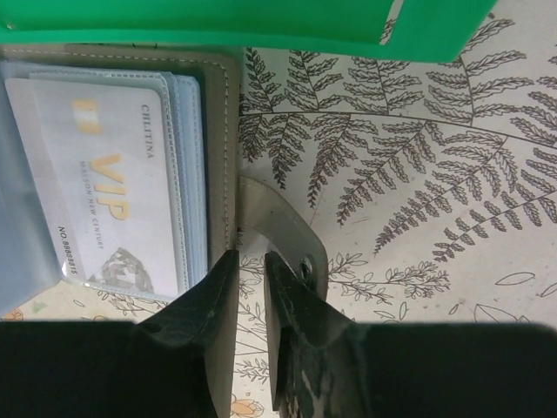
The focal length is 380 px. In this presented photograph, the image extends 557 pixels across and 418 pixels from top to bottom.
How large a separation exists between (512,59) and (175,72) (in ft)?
0.32

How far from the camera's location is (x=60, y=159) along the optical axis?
0.13m

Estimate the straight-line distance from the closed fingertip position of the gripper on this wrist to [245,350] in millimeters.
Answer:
58

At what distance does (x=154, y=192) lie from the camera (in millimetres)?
130

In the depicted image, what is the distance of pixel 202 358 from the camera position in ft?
0.17

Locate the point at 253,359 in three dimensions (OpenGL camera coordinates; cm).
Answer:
(-1.2, -7.3, -18.2)

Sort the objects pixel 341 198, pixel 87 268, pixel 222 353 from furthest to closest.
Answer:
pixel 87 268 > pixel 341 198 > pixel 222 353

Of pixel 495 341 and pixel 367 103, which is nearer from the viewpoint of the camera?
pixel 495 341

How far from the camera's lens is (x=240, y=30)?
8.2 centimetres

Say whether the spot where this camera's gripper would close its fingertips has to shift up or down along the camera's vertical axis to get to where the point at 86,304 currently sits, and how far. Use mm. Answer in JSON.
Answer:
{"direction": "down", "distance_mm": 28}

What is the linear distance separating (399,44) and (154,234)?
0.339 feet

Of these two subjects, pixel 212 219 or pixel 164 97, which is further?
pixel 212 219

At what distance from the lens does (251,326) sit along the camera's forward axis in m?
0.17

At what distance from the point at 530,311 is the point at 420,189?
0.07 m

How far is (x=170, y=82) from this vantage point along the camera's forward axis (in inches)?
4.39

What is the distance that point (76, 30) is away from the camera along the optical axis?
86mm

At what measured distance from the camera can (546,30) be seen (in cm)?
10.4

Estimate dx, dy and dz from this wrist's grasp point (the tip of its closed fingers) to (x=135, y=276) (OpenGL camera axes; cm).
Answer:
(-4.9, -0.8, -0.4)

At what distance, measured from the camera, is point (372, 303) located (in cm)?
15.7

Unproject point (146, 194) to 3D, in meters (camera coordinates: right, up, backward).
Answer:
(-0.047, 0.005, -0.131)

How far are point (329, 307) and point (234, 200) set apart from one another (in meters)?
0.06

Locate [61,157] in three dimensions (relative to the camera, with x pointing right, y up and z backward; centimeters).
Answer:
(-7.8, 1.9, -12.9)

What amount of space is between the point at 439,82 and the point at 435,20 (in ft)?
0.15

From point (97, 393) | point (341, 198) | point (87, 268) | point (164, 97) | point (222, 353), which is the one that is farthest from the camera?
point (87, 268)

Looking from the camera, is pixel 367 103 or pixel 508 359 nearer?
pixel 508 359

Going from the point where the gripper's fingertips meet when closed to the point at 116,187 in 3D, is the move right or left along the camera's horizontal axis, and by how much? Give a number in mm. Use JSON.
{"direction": "left", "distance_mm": 47}

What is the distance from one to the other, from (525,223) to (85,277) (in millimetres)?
172
